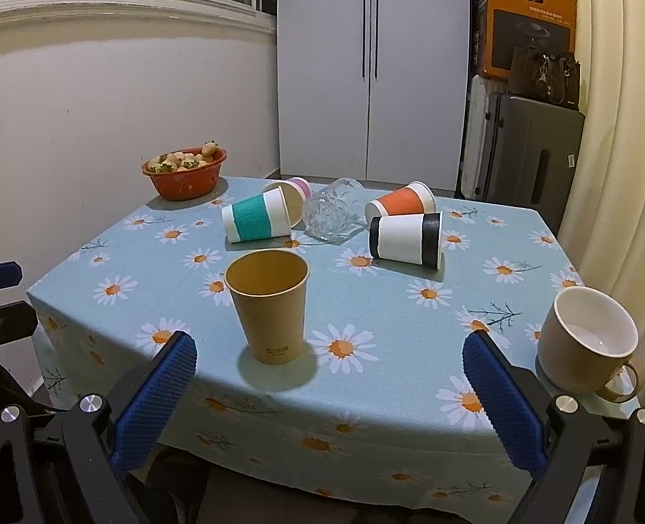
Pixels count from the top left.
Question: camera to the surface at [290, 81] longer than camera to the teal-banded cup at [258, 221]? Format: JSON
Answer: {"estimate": true}

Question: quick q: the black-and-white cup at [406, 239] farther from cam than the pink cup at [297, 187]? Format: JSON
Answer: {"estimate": false}

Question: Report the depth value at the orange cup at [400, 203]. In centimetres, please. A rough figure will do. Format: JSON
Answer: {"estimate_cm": 47}

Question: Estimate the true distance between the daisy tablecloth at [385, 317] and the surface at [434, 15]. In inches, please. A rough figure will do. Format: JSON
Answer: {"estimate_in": 63}

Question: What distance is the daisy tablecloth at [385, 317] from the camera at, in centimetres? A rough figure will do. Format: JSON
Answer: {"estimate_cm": 35}

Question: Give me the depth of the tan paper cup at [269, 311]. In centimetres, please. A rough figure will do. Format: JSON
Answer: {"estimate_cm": 25}

